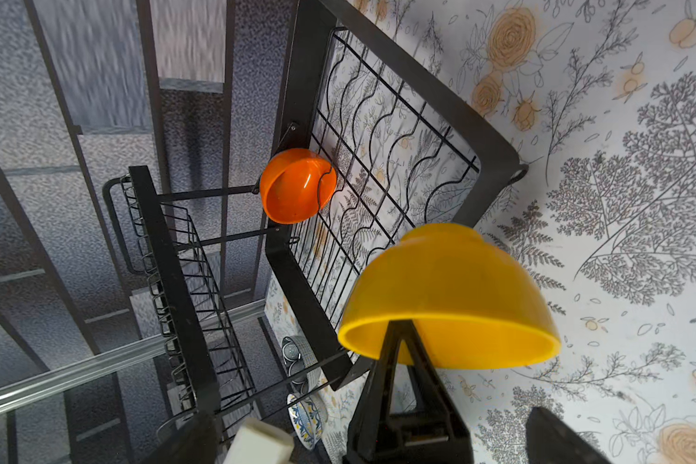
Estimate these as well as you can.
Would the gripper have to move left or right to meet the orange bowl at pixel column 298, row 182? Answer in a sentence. Pretty sure it's left.
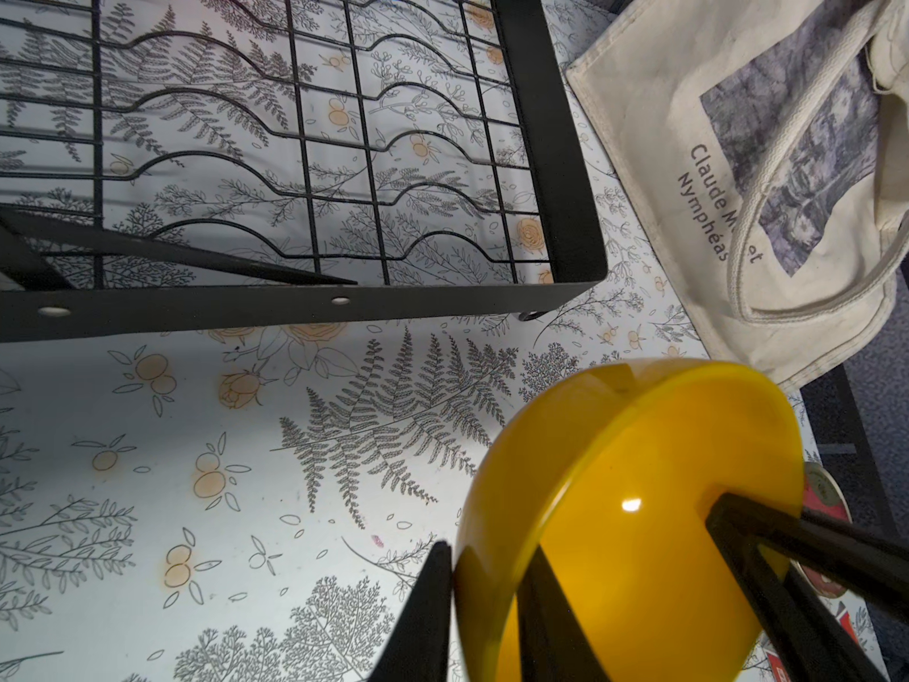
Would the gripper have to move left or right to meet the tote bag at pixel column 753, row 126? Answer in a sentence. Pretty sure it's right.
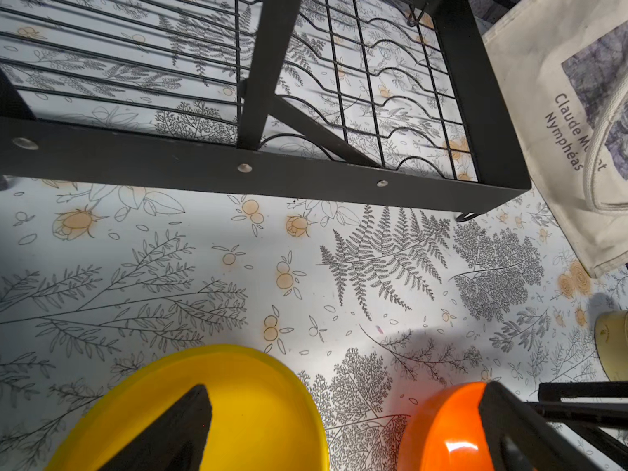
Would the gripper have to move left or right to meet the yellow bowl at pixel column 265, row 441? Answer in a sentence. Pretty sure it's left.
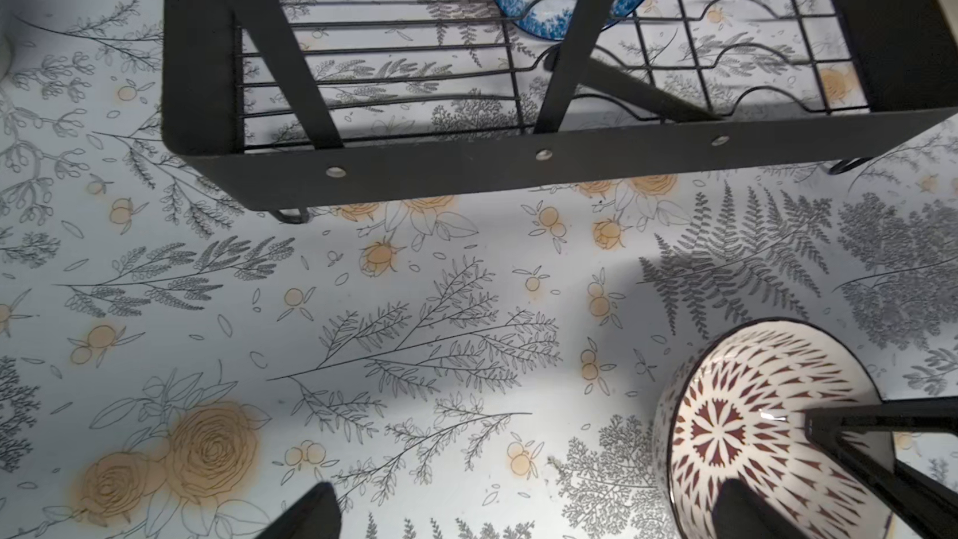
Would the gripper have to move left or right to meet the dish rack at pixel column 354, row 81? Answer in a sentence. Pretty sure it's left.
